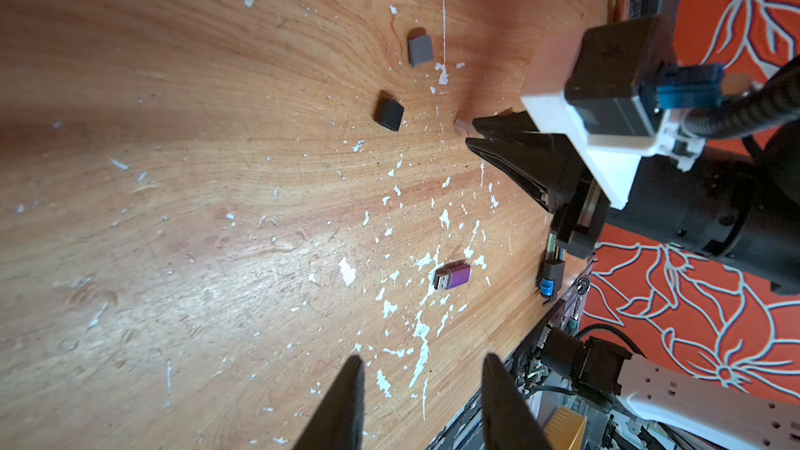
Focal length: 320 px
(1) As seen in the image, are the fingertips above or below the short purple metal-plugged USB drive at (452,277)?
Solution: Below
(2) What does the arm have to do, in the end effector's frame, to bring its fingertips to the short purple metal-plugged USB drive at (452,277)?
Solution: Right by 0.026 m; down by 0.105 m; forward by 0.158 m
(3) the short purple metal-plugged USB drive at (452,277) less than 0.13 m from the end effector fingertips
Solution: No
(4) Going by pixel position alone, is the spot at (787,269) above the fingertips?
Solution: Yes
